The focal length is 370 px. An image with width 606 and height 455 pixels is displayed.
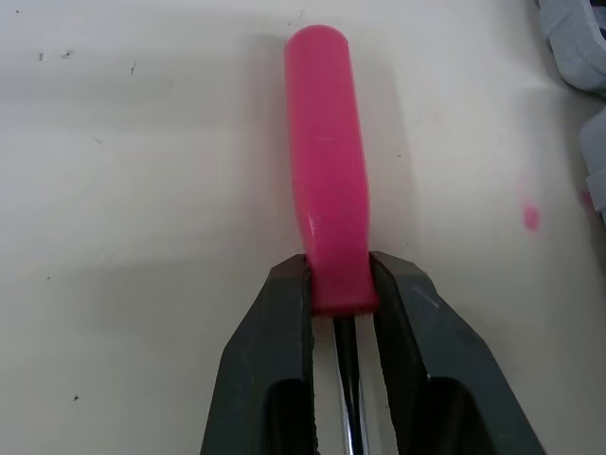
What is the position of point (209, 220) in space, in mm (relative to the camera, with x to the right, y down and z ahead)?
(-26, -2, 102)

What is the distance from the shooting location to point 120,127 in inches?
4.18

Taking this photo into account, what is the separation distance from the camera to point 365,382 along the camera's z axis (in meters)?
0.093

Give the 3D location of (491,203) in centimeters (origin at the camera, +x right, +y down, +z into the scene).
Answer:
(5.9, -0.8, 11.7)

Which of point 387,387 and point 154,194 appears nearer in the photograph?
point 387,387

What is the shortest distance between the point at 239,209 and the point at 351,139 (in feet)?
0.119

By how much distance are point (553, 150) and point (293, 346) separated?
119 millimetres

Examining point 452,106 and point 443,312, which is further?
point 452,106

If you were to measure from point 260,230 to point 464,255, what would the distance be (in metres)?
0.060

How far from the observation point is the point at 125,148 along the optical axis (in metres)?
0.104

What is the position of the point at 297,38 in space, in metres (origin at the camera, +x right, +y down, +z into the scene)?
(-0.002, -0.055, 0.106)

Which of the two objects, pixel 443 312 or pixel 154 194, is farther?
pixel 154 194

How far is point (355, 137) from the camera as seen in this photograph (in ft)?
0.320

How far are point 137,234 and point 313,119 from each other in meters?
0.056

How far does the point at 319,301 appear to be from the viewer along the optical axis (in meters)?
0.084

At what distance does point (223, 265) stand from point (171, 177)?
0.096ft

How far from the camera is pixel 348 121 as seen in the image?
98 millimetres

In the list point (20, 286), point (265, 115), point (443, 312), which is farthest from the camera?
point (265, 115)

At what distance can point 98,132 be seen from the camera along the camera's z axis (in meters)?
0.105

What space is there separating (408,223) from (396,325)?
4.6 cm

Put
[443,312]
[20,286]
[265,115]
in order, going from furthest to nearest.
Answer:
1. [265,115]
2. [20,286]
3. [443,312]

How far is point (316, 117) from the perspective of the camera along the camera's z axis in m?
0.099

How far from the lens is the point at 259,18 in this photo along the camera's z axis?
12.5 centimetres
